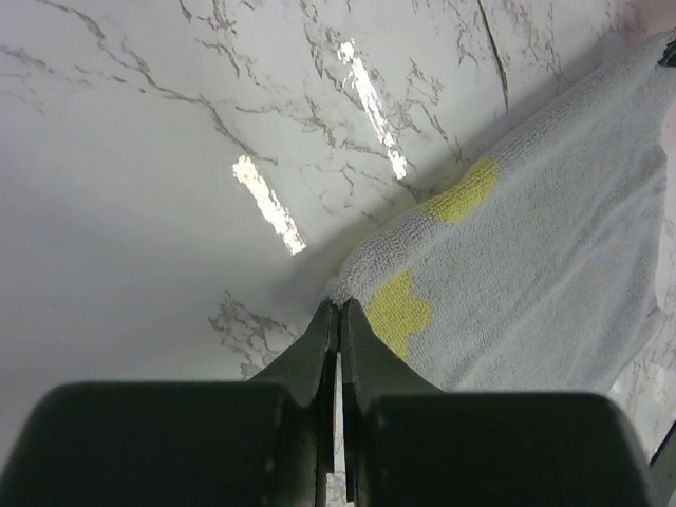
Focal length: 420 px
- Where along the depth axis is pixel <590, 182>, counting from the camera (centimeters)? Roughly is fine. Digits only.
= 23
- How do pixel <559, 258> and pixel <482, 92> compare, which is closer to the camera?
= pixel <482, 92>
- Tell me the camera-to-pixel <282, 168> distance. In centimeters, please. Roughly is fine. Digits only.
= 14
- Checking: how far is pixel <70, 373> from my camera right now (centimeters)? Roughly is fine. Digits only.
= 12
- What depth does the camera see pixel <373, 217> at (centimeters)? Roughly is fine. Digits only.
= 16
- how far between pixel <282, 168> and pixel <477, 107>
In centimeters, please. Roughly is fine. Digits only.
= 10
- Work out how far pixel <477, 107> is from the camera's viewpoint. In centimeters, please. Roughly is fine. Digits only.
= 18
